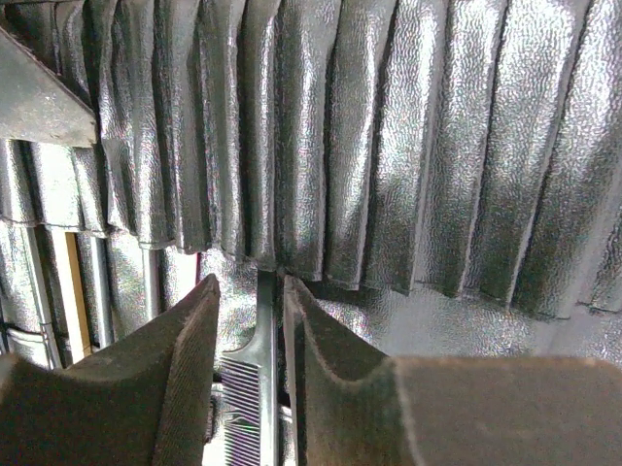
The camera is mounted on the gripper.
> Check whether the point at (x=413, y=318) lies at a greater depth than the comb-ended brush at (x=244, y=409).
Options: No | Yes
No
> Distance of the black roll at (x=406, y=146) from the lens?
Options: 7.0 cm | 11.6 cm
11.6 cm
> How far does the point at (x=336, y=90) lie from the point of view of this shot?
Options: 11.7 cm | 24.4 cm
11.7 cm
